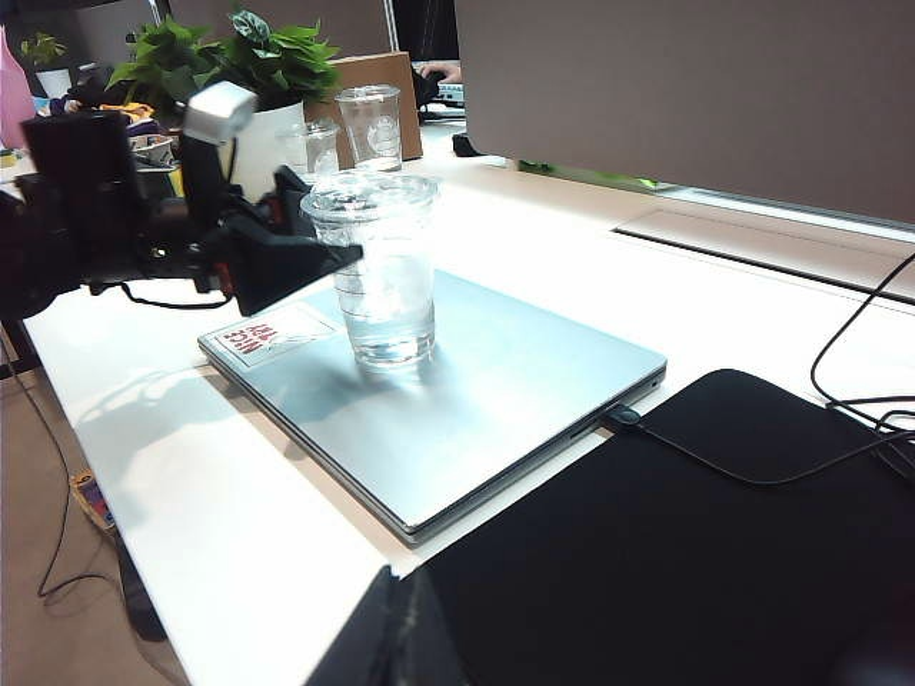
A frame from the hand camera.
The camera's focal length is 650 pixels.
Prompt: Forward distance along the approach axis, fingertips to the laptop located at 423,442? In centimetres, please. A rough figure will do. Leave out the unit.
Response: 24

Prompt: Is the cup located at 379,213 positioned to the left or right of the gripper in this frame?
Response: left

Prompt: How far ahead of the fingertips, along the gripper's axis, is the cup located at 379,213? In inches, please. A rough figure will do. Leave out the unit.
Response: 13

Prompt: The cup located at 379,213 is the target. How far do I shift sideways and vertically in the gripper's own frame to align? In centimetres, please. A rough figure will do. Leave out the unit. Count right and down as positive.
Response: (-5, 6)

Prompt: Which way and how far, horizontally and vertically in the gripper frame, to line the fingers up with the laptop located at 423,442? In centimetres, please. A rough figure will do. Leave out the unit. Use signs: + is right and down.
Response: (-2, 17)

